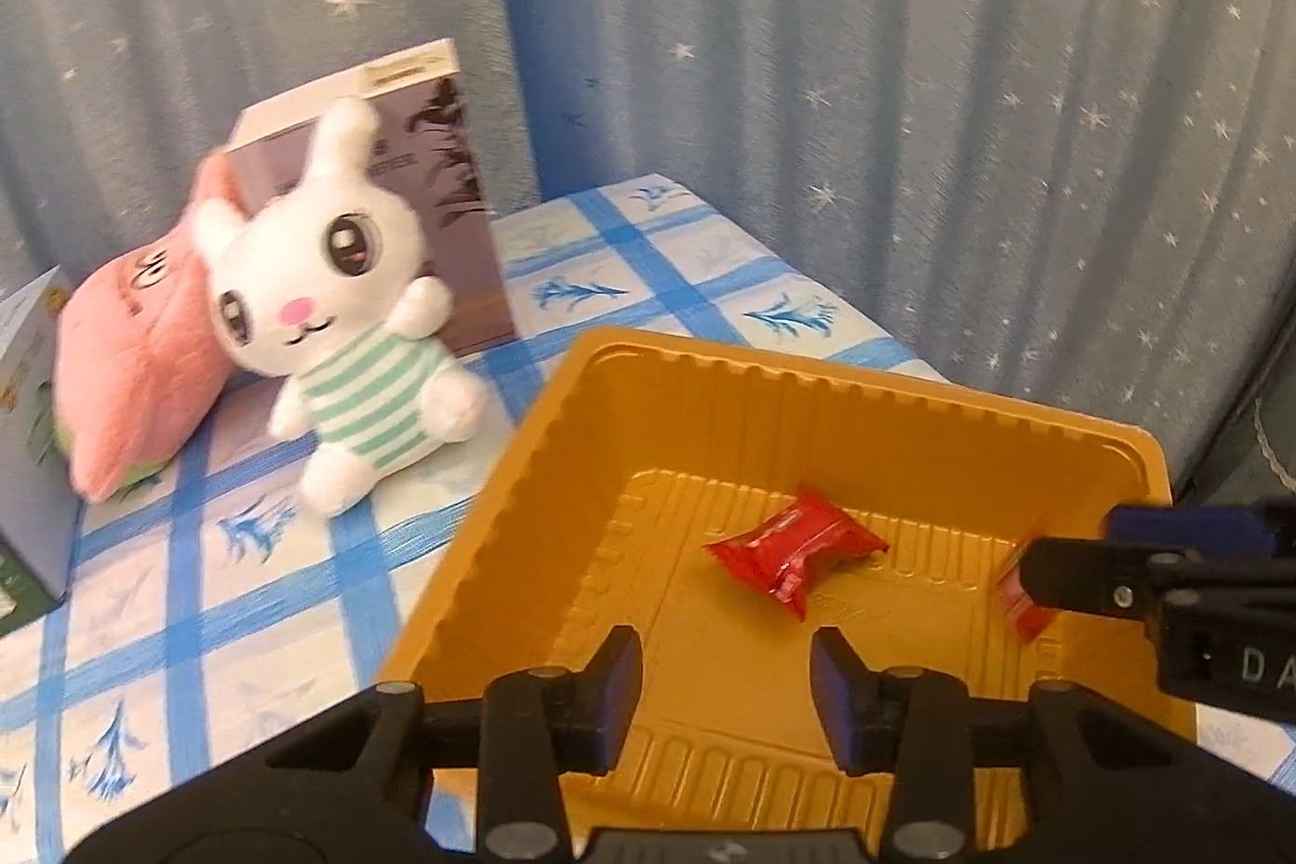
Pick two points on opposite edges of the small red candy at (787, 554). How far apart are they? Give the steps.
Real size ≈ 5.1 cm
Endpoints: (751, 585), (841, 509)
Size in pixels = √((841 − 751)² + (585 − 509)²) = 118 px
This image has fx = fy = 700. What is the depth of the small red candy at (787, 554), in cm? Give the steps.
Distance from the camera = focal length × real size / size in pixels = 700 × 5.1 / 118 = 30.3 cm
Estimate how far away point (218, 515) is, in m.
0.334
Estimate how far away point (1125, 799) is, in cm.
6.0
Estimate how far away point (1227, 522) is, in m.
0.153
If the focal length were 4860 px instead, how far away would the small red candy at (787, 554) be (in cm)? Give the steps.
Distance from the camera = focal length × real size / size in pixels = 4860 × 5.1 / 118 = 210.1 cm
